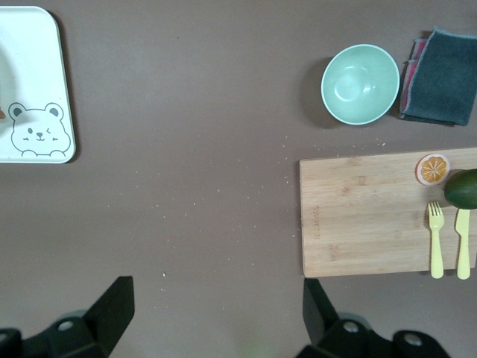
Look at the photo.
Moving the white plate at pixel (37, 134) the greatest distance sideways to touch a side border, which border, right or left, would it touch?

Right

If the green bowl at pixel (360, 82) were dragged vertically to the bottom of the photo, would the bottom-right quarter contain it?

Yes

